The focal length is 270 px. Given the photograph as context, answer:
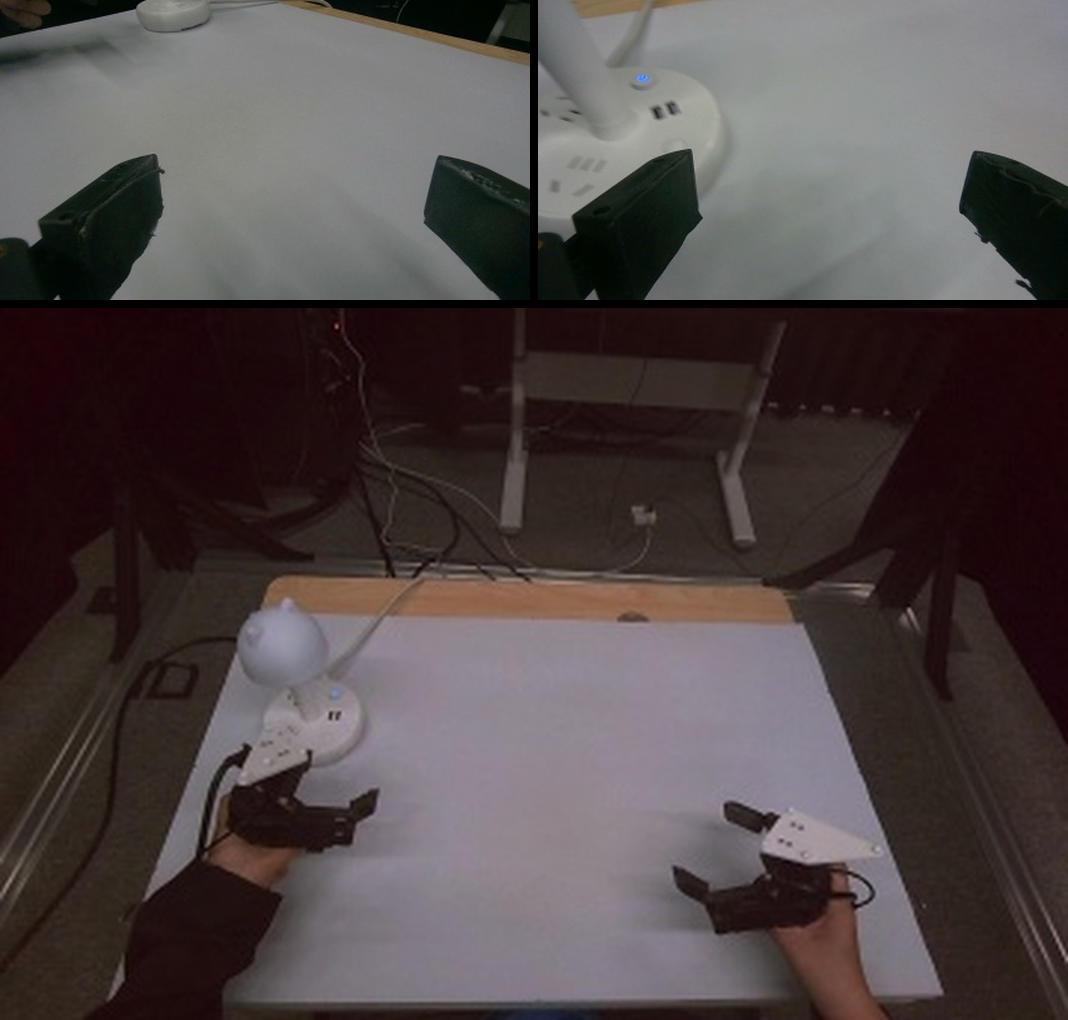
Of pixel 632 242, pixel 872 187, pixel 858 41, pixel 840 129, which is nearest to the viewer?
pixel 632 242

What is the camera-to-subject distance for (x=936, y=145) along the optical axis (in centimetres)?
21.3

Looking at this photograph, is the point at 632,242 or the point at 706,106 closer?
the point at 632,242

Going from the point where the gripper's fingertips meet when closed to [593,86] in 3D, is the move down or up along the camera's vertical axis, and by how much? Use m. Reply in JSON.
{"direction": "up", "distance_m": 0.038}

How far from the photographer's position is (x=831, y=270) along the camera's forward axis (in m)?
0.149

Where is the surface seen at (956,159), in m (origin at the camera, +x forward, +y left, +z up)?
(0.207, -0.117, -0.007)

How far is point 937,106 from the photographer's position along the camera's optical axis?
0.794ft

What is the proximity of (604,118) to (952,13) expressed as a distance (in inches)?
16.42

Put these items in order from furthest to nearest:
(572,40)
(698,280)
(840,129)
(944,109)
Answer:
(944,109) > (840,129) > (698,280) > (572,40)

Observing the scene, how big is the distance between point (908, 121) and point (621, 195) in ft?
0.694

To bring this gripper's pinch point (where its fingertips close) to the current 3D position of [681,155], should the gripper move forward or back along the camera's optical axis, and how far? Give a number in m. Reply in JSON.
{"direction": "back", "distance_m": 0.032}

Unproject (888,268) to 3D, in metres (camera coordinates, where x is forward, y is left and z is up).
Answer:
(0.153, -0.048, -0.067)

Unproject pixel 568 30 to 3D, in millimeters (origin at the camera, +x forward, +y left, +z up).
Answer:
(110, 96, 49)

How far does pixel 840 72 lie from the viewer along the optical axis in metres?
0.259

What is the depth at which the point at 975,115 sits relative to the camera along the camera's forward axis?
0.240 metres

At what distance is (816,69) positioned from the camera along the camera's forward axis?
0.847 feet

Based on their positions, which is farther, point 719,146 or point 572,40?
point 719,146

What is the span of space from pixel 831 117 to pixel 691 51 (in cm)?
15.0

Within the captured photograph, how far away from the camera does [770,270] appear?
14.6 cm

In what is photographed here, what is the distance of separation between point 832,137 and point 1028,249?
0.149 m

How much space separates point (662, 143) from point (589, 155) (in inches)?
1.41

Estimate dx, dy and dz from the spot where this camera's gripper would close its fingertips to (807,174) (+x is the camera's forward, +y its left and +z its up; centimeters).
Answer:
(7.2, 0.7, -0.9)

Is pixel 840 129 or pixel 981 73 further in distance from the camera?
pixel 981 73

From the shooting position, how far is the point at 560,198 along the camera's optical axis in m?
0.127

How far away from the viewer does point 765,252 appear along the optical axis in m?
0.151

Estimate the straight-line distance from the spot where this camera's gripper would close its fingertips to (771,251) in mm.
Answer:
68

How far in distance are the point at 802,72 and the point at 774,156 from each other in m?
0.101
